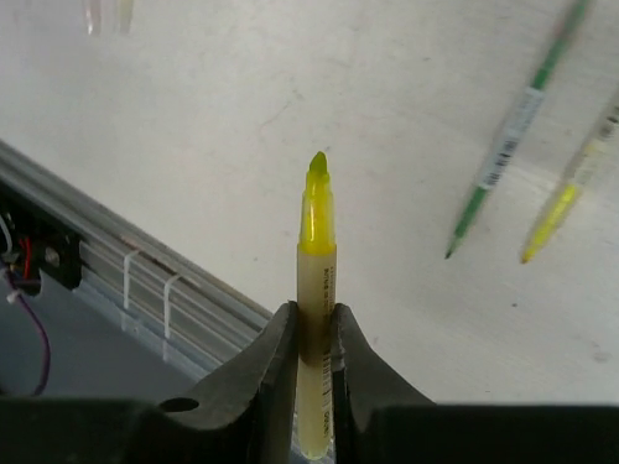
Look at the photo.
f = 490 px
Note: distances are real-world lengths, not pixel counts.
Question: Pixel (133, 322) is how far from pixel (416, 22)? Roughly is fine.
Answer: 0.37 metres

Question: How far into the scene is pixel (207, 363), counting from the camera? Roughly is fine.
Answer: 0.42 metres

Question: Estimate how far from the lens pixel (478, 50) is. Roughly is fine.
Answer: 0.21 metres

Question: Distance of pixel (177, 141) from camera < 0.18 metres?
Answer: no

